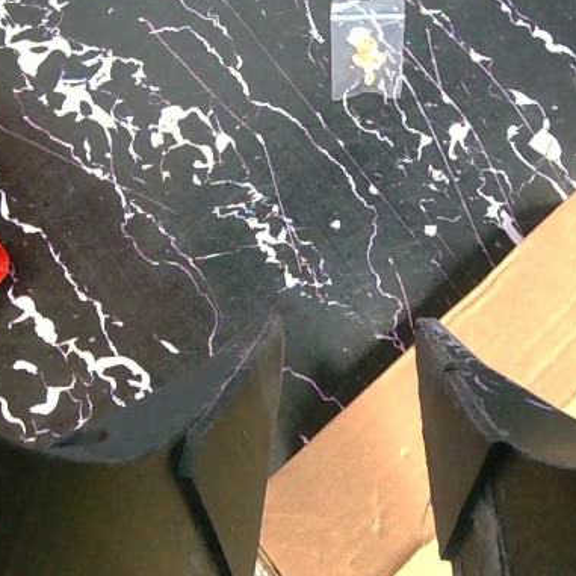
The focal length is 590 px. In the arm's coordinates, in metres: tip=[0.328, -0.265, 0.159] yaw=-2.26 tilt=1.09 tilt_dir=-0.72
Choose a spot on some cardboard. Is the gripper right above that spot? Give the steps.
Cardboard: pixel (572, 318)
Going straight down, the gripper lands at: (332, 359)
Gap right in the picture ≈ 0.079 m
Gap up in the picture ≈ 0.009 m
Picture right, in the arm's axes = (cos(yaw), sin(yaw)) = (cos(-2.26), sin(-2.26)) = (-0.636, -0.772)
Picture up, in the arm's axes = (-sin(yaw), cos(yaw)) = (0.772, -0.636)
Move = gap right · picture right + gap up · picture up = 0.079 · (-0.636, -0.772) + 0.009 · (0.772, -0.636) = (-0.043, -0.067) m
Target = tip + move = (0.328, -0.265) + (-0.043, -0.067) = (0.285, -0.332) m
Length of the move = √((-0.043)² + (-0.067)²) = 0.080 m
Lined up (within 0.02 m)? 0.080 ≥ 0.02, so no
